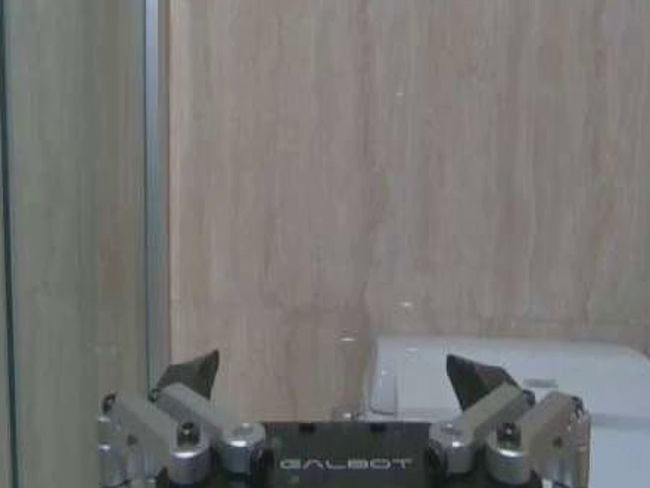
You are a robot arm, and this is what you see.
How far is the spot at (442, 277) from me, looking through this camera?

76.9 centimetres.

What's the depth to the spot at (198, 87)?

77.2 centimetres.

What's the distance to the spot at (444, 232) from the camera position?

76.8 centimetres.

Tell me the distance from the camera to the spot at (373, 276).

77.1 centimetres.

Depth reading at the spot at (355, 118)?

76.7 centimetres.

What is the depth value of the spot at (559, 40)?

75.9 centimetres.

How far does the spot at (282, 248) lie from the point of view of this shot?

77.2 centimetres.

